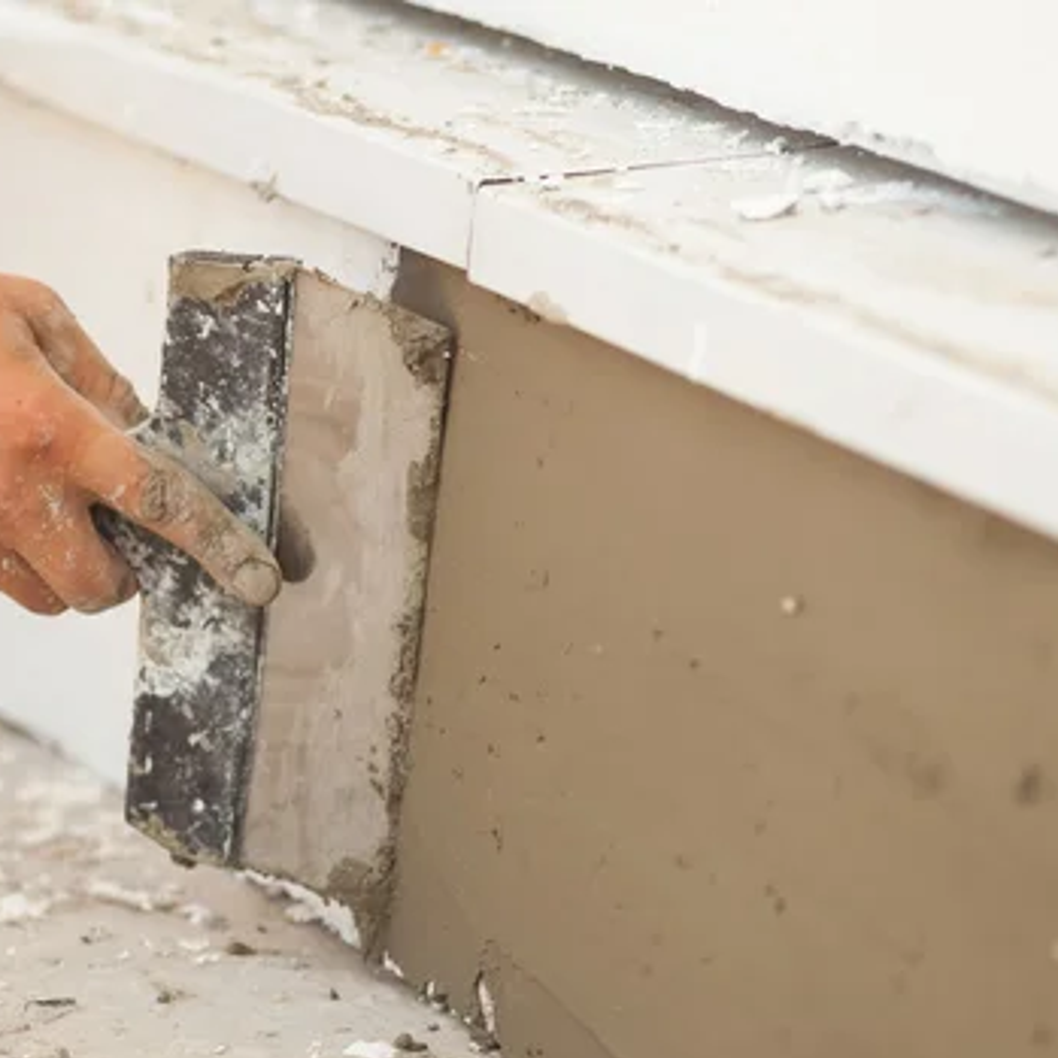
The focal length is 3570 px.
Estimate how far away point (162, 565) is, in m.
1.122
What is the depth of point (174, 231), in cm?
122.9
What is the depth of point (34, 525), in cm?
109.4
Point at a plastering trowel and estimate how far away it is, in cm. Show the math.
Position in the image: (341, 544)
Edge pixels: (274, 877), (298, 265)
Apparent span = √((298 − 274)² + (877 − 265)²) = 612 px
True span ≈ 19.5 cm
Depth = focal length × true span ÷ apparent span = 3570 × 19.5 ÷ 612 = 113.8 cm
